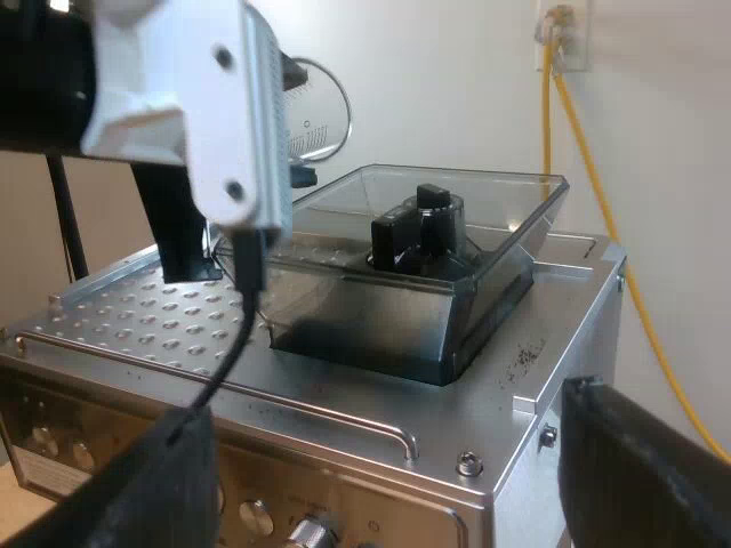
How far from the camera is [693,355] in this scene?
1.102 metres

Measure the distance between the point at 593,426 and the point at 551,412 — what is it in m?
0.220

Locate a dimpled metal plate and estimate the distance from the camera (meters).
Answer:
(149, 314), 0.409 meters

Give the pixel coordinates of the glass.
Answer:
(318, 114)

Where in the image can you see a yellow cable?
(594,171)

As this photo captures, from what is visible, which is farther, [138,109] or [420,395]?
[420,395]

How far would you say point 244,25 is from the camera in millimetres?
241

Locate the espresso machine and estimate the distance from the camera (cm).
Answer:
[343,388], 31.9 cm

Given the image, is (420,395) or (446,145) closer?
(420,395)

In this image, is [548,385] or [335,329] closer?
[548,385]

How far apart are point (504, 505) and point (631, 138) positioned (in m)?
0.889

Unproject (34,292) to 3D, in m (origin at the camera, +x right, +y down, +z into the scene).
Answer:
(-0.940, 0.016, 1.941)

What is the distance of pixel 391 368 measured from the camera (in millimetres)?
326

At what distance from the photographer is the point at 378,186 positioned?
0.439 meters

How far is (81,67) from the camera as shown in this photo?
269mm

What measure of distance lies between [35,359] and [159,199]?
0.411ft

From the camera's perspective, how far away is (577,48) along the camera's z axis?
1.032 meters

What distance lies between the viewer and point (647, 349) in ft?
3.721

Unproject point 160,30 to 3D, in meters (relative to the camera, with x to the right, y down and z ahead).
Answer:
(-0.079, -0.094, 0.257)

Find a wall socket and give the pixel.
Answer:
[565,29]

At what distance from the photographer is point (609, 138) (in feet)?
3.432

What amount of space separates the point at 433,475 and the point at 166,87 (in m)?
0.174

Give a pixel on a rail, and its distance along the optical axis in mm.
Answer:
[229, 383], 322 mm
